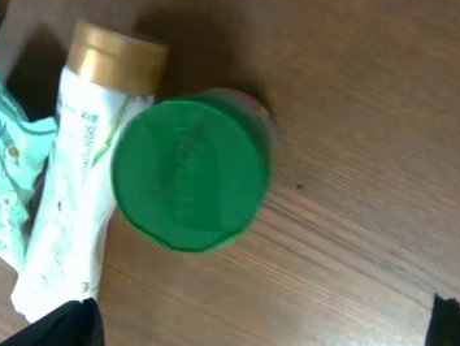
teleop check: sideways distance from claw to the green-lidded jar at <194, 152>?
2.4 centimetres to the left, more or less.
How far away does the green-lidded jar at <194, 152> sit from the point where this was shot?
The green-lidded jar at <194, 152> sits about 17.2 centimetres away.
